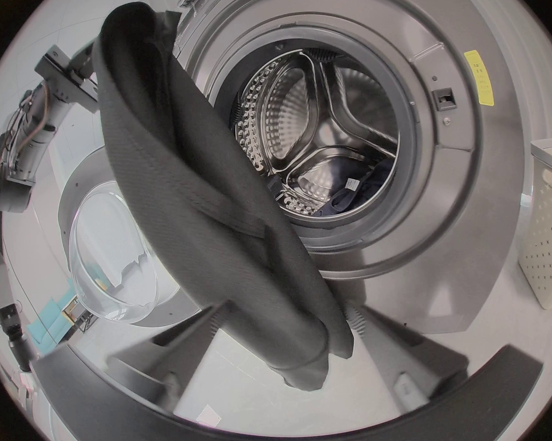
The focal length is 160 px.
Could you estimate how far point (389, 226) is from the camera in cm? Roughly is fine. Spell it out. eighteen centimetres
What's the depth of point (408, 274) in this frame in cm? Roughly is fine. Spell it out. nineteen centimetres
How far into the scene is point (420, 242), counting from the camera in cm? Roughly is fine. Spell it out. sixteen centimetres
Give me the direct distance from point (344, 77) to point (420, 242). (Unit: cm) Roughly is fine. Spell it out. forty-three centimetres
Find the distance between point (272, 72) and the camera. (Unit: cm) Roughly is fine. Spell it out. thirty-seven centimetres
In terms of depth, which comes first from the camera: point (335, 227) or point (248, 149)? point (335, 227)
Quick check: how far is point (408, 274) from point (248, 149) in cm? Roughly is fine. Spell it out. fifty-three centimetres
